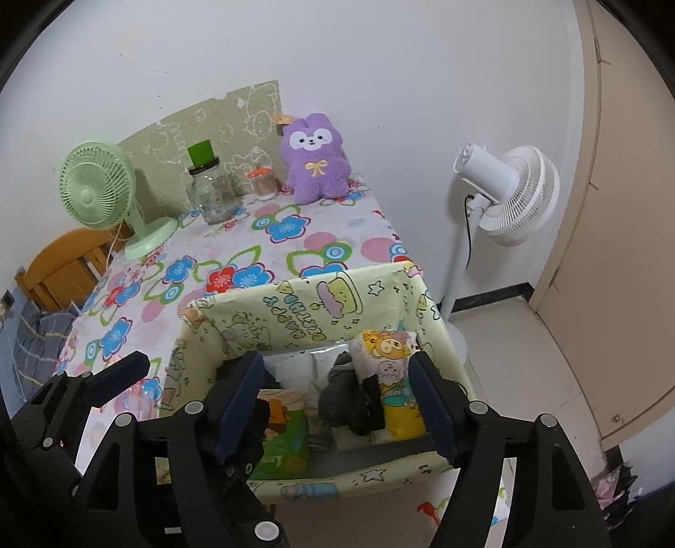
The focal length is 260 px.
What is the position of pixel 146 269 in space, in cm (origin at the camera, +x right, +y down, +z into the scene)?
(-40.4, -4.1, 44.9)

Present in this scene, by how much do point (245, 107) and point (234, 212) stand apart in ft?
0.871

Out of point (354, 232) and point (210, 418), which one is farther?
point (354, 232)

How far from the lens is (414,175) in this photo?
66.1cm

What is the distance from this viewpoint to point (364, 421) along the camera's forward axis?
0.485ft

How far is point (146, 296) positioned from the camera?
1.260 feet

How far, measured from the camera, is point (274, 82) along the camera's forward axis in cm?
45.0

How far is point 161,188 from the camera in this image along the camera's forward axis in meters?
0.568

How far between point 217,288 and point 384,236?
0.273 meters

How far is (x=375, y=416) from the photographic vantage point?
138 millimetres

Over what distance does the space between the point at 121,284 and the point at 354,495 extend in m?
0.594

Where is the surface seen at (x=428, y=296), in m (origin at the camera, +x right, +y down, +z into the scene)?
(0.066, 0.005, 0.175)

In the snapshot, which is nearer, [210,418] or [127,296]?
[210,418]

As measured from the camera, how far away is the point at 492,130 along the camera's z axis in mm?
563

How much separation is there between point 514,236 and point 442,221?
0.304 m

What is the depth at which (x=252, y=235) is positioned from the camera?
0.465 meters

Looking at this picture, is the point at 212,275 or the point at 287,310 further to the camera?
the point at 212,275

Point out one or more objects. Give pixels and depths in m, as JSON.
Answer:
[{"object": "green printed pack", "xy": [282, 438], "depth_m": 0.164}, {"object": "white fan", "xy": [506, 194], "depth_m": 0.503}, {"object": "yellow cartoon-print roll", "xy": [392, 371], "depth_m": 0.145}, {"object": "paper-lined box", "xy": [321, 303], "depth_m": 0.214}]
